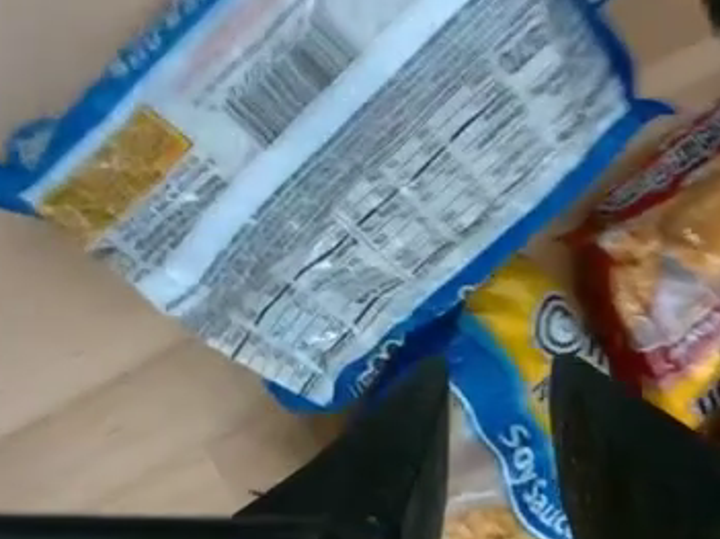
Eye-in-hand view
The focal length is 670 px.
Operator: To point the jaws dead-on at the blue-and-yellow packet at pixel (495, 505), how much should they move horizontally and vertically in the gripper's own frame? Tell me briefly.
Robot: It's 0.8 cm right and 8.2 cm down.
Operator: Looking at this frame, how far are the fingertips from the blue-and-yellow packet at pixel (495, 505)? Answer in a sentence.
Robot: The distance separating the blue-and-yellow packet at pixel (495, 505) from the fingertips is 10.6 cm.
